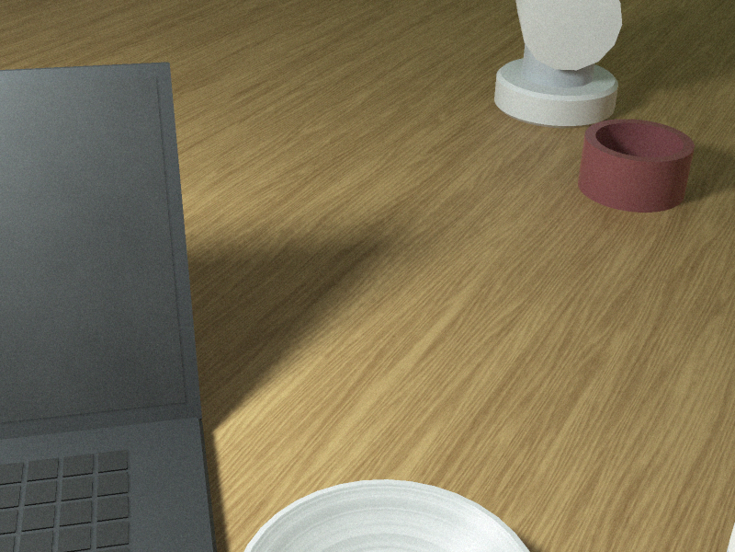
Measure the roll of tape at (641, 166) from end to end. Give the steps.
True size ≈ 9.1 cm
Edge pixels: (582, 158), (688, 173)
Size in the image = sqrt((688 - 582)^2 + (173 - 158)^2) = 107 px
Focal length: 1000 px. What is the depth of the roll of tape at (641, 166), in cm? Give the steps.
Distance from the camera = focal length * true size / size in the image = 1000 * 9.1 / 107 = 85.0 cm
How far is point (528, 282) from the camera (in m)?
0.767
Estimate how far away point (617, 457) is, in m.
0.598
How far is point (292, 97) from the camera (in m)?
1.085
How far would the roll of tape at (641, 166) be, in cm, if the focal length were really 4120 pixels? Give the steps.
Distance from the camera = focal length * true size / size in the image = 4120 * 9.1 / 107 = 350.4 cm
